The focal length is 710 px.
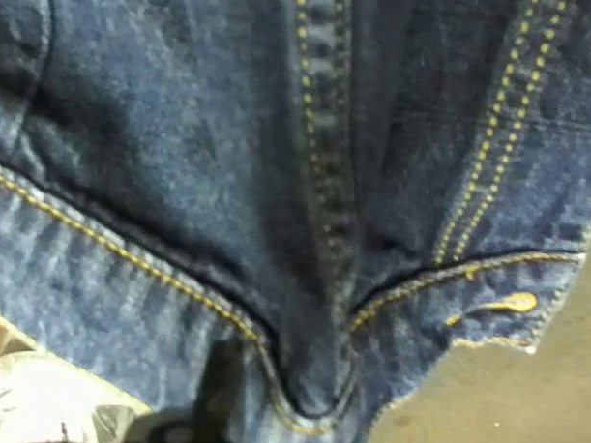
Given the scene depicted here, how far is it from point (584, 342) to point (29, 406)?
3.918ft

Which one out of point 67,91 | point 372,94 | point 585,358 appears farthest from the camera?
point 585,358

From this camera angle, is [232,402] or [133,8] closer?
[232,402]

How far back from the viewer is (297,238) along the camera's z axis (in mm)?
169

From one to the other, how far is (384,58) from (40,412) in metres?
1.069

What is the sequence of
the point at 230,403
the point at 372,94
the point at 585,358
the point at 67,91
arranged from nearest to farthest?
the point at 230,403 < the point at 372,94 < the point at 67,91 < the point at 585,358

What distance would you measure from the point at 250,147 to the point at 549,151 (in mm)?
77

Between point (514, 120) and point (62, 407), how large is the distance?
1062 mm

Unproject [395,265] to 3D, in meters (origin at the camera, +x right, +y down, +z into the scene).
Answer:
(0.028, 0.012, 0.199)

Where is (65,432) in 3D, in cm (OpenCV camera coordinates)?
(-37.9, 34.9, 114.6)

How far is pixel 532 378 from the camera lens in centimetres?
167.3

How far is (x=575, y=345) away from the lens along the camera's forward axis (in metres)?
1.611

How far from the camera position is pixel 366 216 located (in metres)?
0.180

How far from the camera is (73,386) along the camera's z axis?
1066mm

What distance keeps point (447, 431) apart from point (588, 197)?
1711 millimetres

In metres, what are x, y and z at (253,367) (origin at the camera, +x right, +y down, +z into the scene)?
(-0.011, 0.038, 0.180)

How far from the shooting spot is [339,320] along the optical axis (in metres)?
0.176

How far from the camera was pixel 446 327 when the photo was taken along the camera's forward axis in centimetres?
22.0

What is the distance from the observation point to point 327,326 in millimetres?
175

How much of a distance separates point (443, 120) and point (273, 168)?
4.6cm

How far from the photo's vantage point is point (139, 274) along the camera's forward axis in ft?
0.615

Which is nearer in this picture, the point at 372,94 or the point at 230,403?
the point at 230,403

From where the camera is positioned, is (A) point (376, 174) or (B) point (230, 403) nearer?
(B) point (230, 403)
